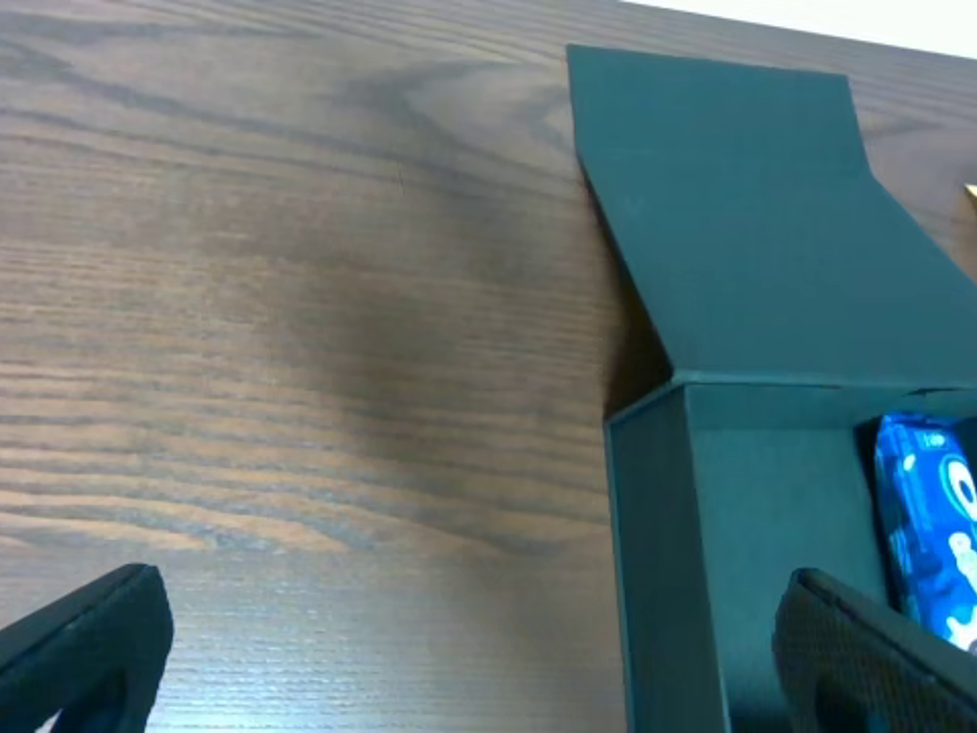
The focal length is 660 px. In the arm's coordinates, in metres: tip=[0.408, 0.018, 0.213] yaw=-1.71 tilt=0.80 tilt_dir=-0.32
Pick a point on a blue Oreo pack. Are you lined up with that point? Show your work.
Blue Oreo pack: pixel (931, 512)
Spot straight below the gripper: (372, 593)
Offset right in the picture ≈ 0.263 m
Offset up in the picture ≈ 0.040 m
Picture right, in the arm's axes = (cos(yaw), sin(yaw)) = (cos(-1.71), sin(-1.71)) = (-0.139, -0.990)
Picture up, in the arm's axes = (-sin(yaw), cos(yaw)) = (0.990, -0.139)
Move = offset right * picture right + offset up * picture up = 0.263 * (-0.139, -0.990) + 0.040 * (0.990, -0.139) = (0.003, -0.266) m
New position = tip + move = (0.408, 0.018) + (0.003, -0.266) = (0.411, -0.248) m
Length of the move = sqrt(0.003^2 + (-0.266)^2) = 0.266 m
Lined up (within 0.02 m)? 0.266 >= 0.02, so no
